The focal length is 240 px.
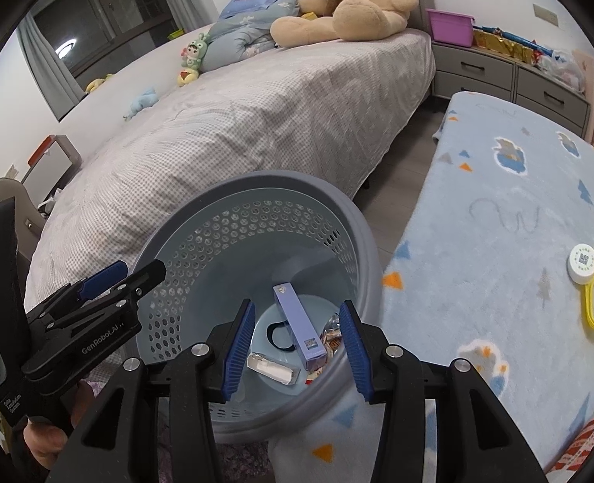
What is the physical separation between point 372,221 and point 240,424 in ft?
2.326

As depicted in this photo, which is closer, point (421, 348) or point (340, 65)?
point (421, 348)

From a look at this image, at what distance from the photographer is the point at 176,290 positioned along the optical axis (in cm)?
28.0

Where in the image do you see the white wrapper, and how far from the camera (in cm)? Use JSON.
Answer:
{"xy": [272, 368], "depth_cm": 34.1}

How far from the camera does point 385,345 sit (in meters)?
0.080

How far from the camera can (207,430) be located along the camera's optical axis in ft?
0.140

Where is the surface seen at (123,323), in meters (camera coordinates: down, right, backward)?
(0.044, -0.095, -0.099)

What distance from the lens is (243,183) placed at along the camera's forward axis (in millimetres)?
260

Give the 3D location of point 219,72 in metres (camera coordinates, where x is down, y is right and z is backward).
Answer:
(-0.794, -0.365, -0.867)

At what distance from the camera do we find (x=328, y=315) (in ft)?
1.230

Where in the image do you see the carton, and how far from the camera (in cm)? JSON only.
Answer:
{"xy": [299, 323], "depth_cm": 34.1}

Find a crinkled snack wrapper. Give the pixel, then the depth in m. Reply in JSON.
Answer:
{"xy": [331, 335], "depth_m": 0.346}

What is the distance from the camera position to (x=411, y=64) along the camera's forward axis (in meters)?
0.652

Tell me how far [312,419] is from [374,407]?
41 mm

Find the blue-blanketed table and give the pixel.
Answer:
[510,238]

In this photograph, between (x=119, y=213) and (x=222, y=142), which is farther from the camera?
(x=222, y=142)

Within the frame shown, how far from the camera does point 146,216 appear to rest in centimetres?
29.0

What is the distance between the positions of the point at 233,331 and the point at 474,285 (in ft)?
0.563

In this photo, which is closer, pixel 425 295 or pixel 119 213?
pixel 425 295

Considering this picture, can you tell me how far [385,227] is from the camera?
0.713 meters

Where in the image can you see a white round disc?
(583, 263)

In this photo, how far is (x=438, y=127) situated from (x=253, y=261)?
46.93 inches
